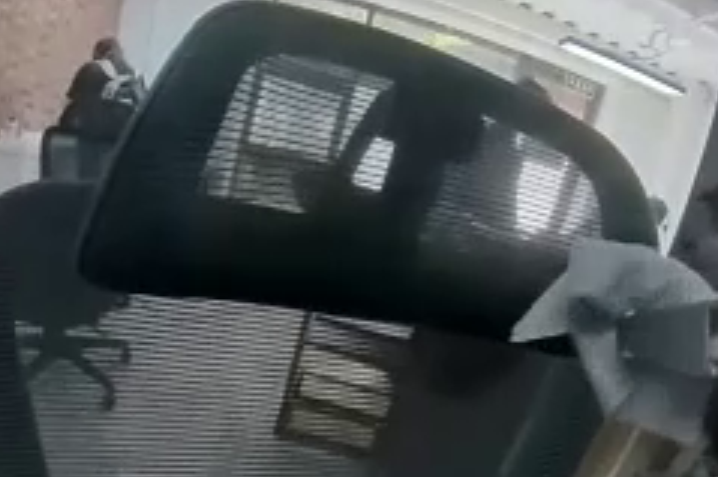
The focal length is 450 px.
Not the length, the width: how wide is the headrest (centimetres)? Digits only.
14.8
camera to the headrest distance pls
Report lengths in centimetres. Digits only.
21.1
